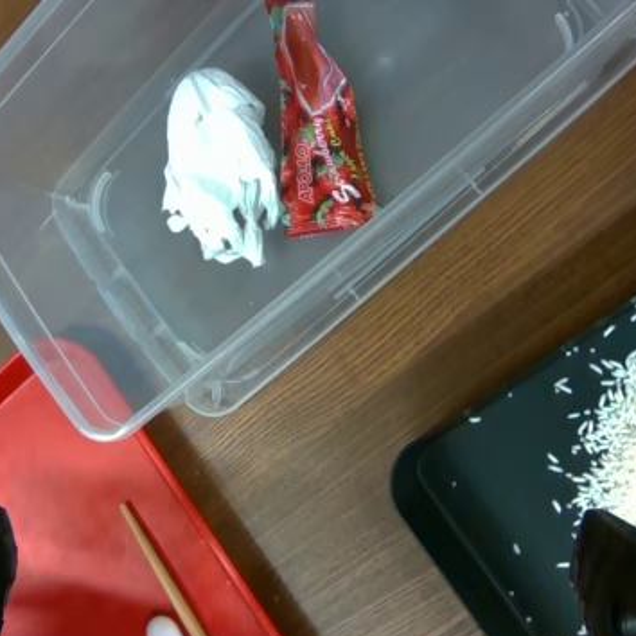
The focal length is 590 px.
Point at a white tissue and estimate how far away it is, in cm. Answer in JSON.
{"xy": [220, 159], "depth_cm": 31.9}
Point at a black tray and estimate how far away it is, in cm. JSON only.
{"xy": [475, 487], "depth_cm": 30.5}
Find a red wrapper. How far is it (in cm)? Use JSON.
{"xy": [327, 191], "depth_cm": 31.1}
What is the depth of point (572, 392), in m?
0.291
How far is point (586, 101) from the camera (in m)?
0.291
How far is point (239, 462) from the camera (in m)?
0.348
